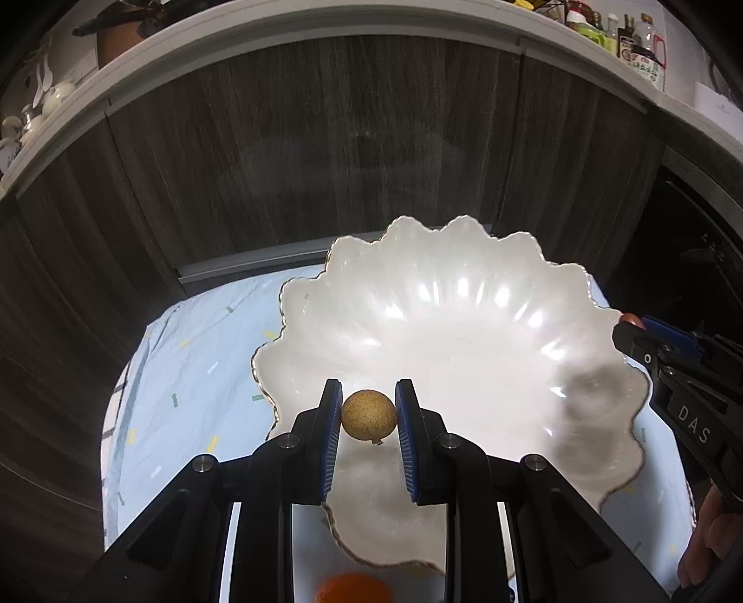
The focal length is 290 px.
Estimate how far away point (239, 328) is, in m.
0.266
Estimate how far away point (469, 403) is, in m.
0.205
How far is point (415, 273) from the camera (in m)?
0.257
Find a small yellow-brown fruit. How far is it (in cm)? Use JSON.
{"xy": [367, 411], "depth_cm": 10.5}
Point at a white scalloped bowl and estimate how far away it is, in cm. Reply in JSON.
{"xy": [499, 336], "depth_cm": 24.3}
